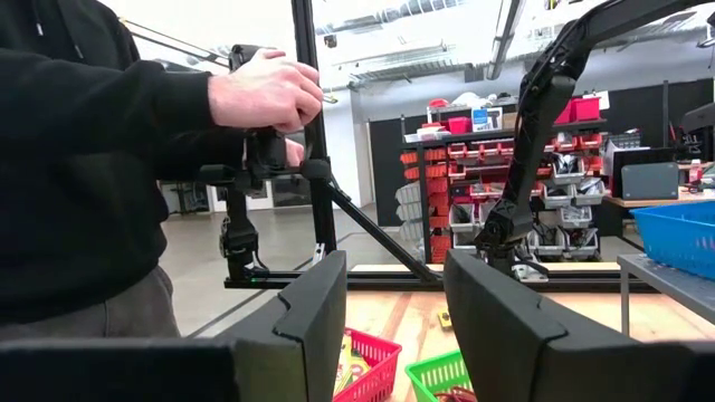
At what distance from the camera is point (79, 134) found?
30.2 cm

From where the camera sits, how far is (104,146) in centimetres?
32.0

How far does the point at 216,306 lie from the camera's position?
116.74 inches

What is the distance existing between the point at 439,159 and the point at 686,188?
55.30 inches

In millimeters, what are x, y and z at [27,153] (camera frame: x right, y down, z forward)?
(-276, -41, 300)

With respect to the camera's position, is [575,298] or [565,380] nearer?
[565,380]

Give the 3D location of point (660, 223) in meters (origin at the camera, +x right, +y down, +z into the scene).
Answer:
(0.322, 0.023, 0.384)

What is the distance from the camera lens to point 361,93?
215.87 inches

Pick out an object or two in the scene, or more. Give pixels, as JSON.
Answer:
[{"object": "person", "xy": [101, 168]}]

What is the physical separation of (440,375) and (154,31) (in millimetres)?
3855

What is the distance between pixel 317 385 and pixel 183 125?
1.081 ft

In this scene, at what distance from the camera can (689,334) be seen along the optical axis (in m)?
0.494

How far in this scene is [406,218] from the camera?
2.890 meters

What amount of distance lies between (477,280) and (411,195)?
2791 millimetres

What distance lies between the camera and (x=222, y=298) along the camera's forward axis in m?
3.122

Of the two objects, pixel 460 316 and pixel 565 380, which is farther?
pixel 460 316

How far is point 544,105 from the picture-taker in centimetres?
58.4
